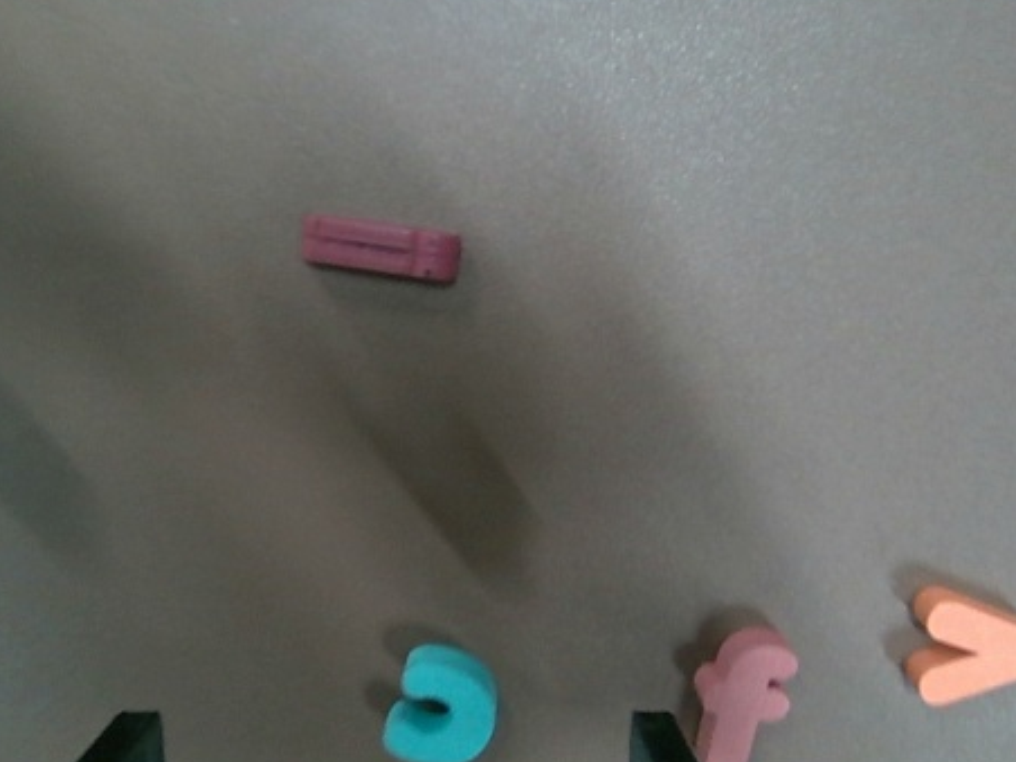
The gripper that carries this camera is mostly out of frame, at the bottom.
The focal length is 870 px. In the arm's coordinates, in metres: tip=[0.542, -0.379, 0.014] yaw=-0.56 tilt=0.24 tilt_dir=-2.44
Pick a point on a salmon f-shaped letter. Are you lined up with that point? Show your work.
Salmon f-shaped letter: at (742, 695)
Spot straight below the gripper: (406, 688)
Error right in the image ≈ 0.066 m
Error up in the image ≈ 0.001 m
Image right, in the arm's axes = (cos(yaw), sin(yaw)) = (cos(-0.56), sin(-0.56)) = (0.847, -0.531)
Image up, in the arm's axes = (-sin(yaw), cos(yaw)) = (0.531, 0.847)
Move = error right · image right + error up · image up = 0.066 · (0.847, -0.531) + 0.001 · (0.531, 0.847) = (0.056, -0.034) m
Goal = tip + move = (0.542, -0.379) + (0.056, -0.034) = (0.598, -0.413) m
Length of the move = √(0.056² + (-0.034)²) = 0.066 m
Lined up (within 0.02 m)? 0.066 ≥ 0.02, so no
